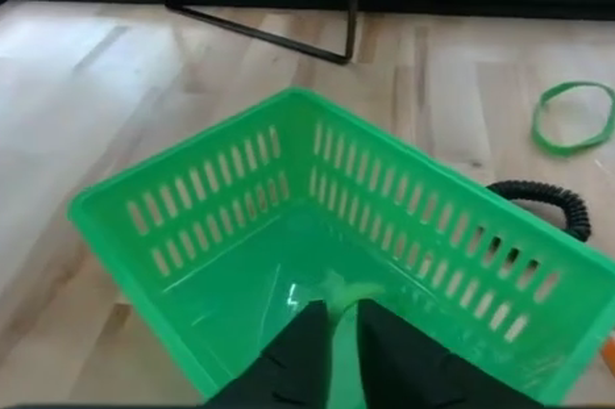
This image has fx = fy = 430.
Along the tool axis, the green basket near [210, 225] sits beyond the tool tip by 83 millimetres.
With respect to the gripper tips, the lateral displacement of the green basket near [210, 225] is 52 millimetres to the left.
